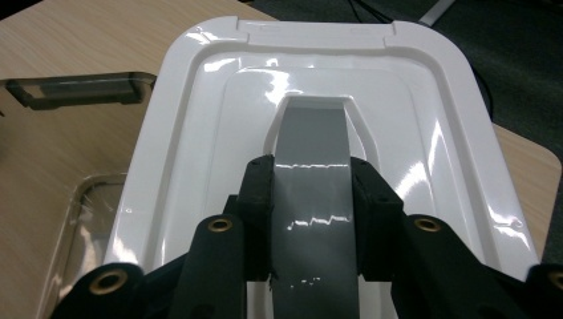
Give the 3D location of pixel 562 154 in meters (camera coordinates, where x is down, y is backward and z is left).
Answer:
(-0.017, -1.117, -1.094)

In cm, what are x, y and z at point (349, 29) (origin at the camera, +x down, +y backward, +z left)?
(-7.6, -16.9, -4.0)

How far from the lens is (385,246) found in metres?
0.074

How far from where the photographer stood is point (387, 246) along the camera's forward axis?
74 millimetres

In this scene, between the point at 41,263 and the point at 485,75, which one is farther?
the point at 485,75

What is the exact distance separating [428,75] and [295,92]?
76 millimetres

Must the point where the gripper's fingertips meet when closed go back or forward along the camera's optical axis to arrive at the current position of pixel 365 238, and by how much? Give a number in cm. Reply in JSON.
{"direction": "back", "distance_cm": 3.8}

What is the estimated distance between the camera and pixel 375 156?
0.427 ft

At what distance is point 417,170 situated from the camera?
0.411 feet

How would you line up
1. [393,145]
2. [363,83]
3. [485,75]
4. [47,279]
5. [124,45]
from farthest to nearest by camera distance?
[485,75], [124,45], [47,279], [363,83], [393,145]

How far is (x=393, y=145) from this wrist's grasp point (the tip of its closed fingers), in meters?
0.050

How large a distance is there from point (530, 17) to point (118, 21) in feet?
6.740

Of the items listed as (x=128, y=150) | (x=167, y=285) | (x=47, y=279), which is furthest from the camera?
(x=128, y=150)

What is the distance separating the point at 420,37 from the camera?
0.164 m

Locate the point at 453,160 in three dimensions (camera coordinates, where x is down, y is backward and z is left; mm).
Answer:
(0, -127, -76)

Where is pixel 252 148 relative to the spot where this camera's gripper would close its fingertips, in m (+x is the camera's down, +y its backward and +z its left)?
(-0.011, -0.018, 0.021)

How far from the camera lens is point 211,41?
6.47 inches

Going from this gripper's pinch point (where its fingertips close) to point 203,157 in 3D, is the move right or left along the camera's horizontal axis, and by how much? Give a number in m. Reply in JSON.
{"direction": "left", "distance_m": 0.043}

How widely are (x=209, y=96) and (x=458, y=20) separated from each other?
6.166ft

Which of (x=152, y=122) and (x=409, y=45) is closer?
(x=152, y=122)

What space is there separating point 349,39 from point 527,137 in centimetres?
137.4

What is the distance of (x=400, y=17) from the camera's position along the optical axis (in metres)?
1.562

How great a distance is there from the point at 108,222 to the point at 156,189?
245 mm

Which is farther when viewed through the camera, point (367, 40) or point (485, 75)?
point (485, 75)

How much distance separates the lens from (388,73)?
16.1cm

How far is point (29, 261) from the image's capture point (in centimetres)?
28.3

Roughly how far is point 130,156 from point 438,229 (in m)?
0.354
